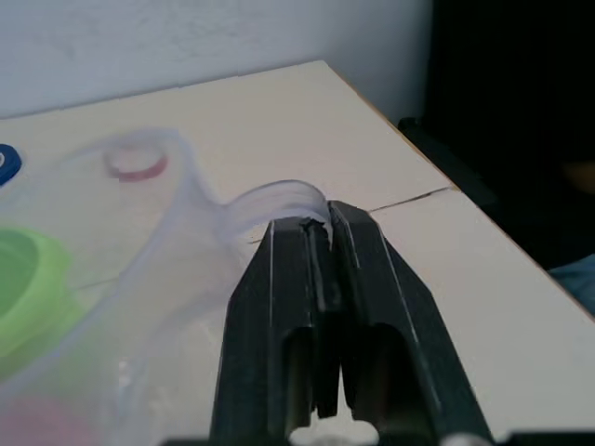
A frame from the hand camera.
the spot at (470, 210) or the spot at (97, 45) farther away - the spot at (97, 45)
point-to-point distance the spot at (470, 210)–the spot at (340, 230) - 30.9 centimeters
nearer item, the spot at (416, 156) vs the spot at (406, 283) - the spot at (406, 283)
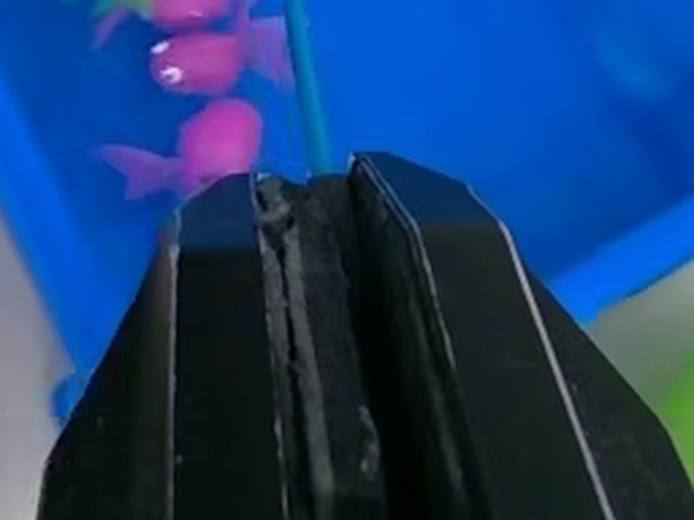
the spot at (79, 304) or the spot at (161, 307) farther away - the spot at (79, 304)
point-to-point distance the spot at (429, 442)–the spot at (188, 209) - 2.7 centimeters
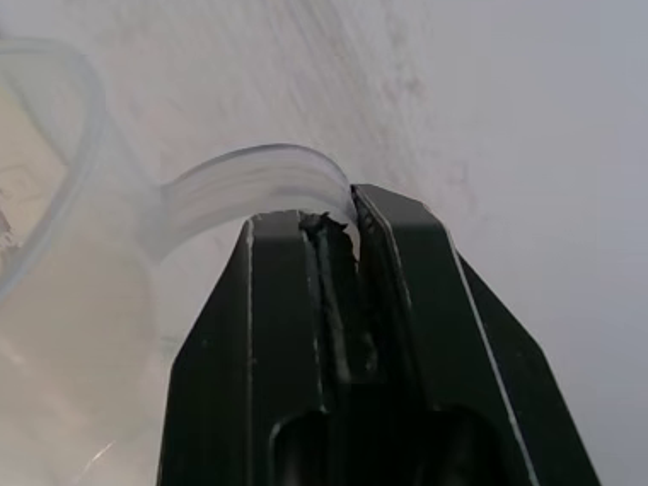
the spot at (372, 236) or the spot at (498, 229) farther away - the spot at (498, 229)
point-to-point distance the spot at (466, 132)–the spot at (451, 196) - 6.5 centimeters
